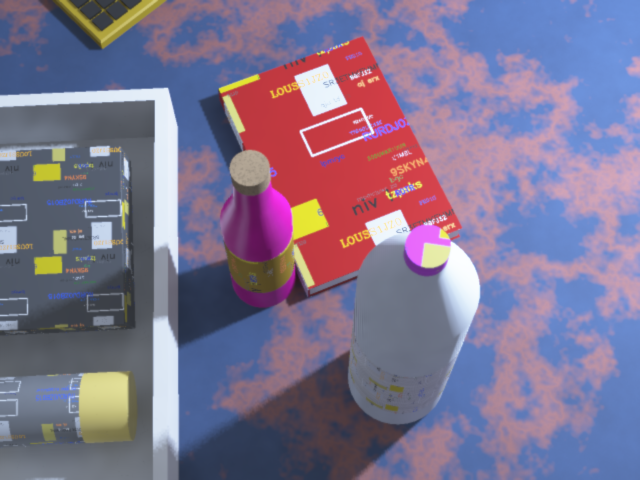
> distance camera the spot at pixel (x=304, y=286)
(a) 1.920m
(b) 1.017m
(b)
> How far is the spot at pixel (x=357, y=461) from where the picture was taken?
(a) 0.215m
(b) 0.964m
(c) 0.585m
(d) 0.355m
(b)
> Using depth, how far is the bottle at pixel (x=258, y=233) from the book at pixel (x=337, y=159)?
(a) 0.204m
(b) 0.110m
(a)
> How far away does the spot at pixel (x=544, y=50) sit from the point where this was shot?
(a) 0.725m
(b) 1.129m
(b)
